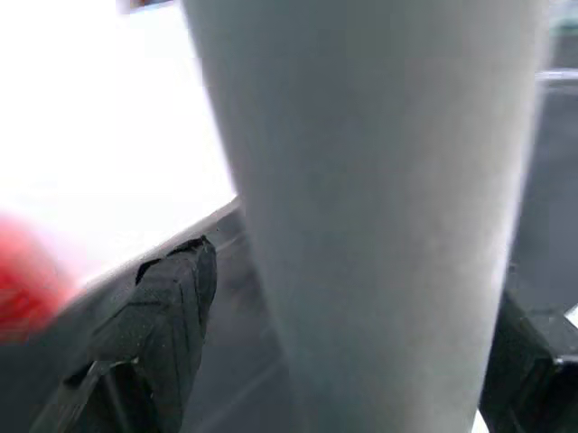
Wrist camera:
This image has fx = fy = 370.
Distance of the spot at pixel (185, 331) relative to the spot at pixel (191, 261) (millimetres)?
17 millimetres

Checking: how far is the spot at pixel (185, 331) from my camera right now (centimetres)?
7.3 centimetres

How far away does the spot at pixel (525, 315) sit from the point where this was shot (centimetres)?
6.4 centimetres

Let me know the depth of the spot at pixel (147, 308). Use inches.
2.7 inches

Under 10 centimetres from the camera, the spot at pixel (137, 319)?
yes

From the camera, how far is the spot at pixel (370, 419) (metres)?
0.063 metres

